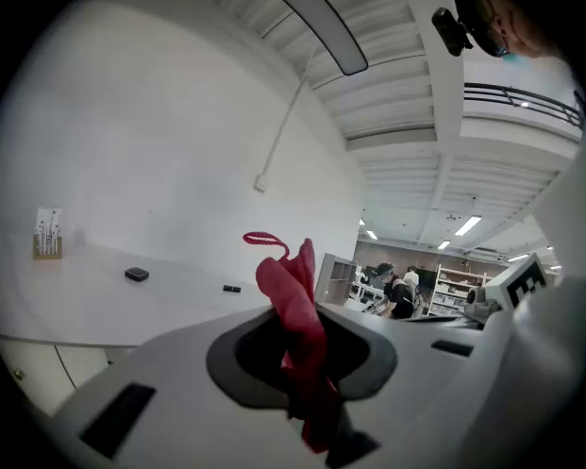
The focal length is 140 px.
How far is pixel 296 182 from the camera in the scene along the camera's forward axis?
1.073 meters

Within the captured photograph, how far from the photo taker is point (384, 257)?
4722mm

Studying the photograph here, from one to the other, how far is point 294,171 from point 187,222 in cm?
81.0

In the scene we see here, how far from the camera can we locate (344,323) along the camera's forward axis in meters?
0.074

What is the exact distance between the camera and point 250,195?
822mm

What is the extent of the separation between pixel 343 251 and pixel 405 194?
178.2 centimetres

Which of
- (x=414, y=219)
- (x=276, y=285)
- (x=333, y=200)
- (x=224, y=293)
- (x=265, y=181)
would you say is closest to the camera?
(x=276, y=285)

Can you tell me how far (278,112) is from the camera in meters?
0.850

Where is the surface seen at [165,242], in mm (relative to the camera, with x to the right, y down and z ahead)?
(-591, 38, 534)

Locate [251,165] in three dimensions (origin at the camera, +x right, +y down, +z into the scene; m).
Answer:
(-0.251, -0.416, 0.794)

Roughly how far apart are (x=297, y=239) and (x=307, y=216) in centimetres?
21.8

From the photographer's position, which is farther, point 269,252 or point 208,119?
point 269,252

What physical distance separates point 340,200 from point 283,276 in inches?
65.50

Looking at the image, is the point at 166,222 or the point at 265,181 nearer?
the point at 166,222

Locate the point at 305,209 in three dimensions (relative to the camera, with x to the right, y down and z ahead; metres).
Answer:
(0.103, -0.208, 1.189)

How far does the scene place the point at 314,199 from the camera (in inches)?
49.66

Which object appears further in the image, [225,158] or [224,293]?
[225,158]

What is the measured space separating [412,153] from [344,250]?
1.571m

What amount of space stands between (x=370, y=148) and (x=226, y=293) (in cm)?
197.4

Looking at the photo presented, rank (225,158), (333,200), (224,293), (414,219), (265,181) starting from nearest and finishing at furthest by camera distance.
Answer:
(224,293) → (225,158) → (265,181) → (333,200) → (414,219)

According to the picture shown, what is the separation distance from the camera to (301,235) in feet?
3.919

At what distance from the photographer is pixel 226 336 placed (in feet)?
0.200

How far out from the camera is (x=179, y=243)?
58.3cm
